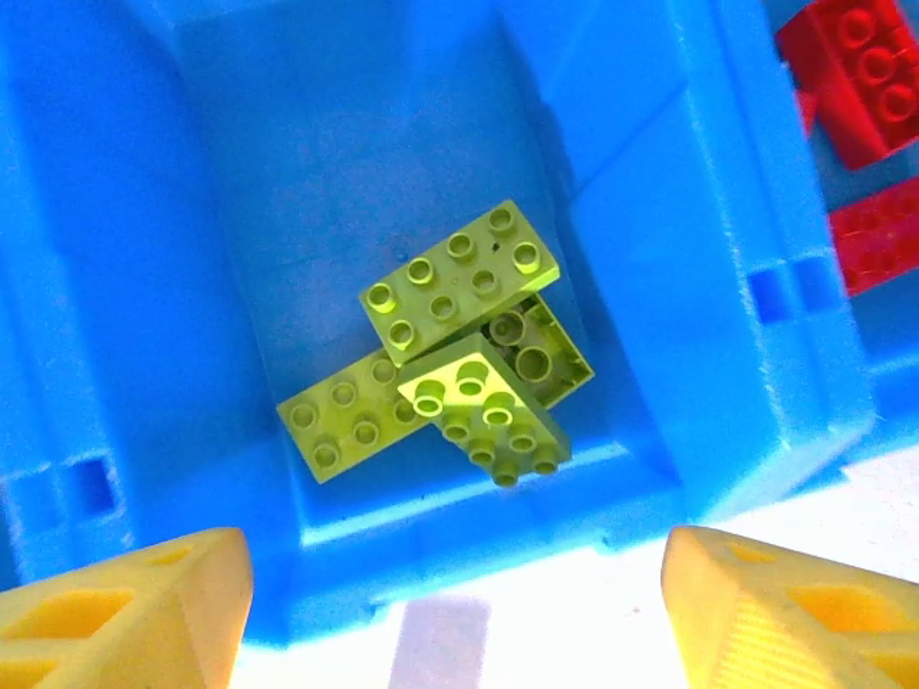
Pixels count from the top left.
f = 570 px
Prompt: Is the red lego located at (876, 230) on the left or right of the gripper as seen in the photo?
A: right B: left
Response: A

Prompt: Which way should I jog the tool to line it up with the lime green lego located at (496, 261), left or right?
A: right B: left
Response: A

Prompt: Using the camera on my hand, how far up or down is the red lego located at (876, 230) from where I point?
Response: up 0.02 meters

Prompt: how far is the red lego located at (876, 230) in front of gripper along the direction its pointing
A: 0.14 meters B: 0.08 meters
Response: A

Prompt: What's the along-axis gap between the gripper tips and the lime green lego located at (496, 261)?
A: 0.08 meters B: 0.11 meters
Response: B

